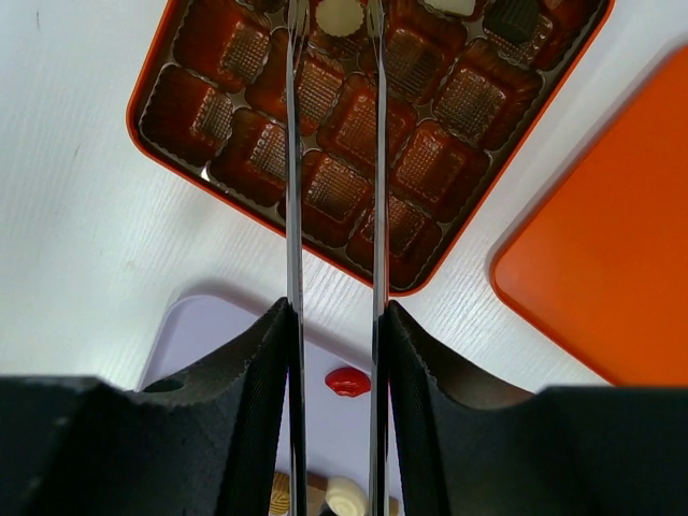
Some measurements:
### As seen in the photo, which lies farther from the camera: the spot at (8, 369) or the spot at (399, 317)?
The spot at (8, 369) is the more distant one.

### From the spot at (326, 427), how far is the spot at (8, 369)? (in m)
The distance is about 0.26 m.

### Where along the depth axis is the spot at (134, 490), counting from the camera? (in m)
Estimated at 0.04 m.

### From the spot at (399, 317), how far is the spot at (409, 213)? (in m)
About 0.14 m.

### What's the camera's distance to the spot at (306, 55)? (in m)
Somewhere near 0.24 m.

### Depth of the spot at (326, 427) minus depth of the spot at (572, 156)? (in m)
The spot at (326, 427) is 0.06 m farther back.

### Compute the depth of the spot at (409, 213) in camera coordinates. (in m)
I'd estimate 0.26 m.

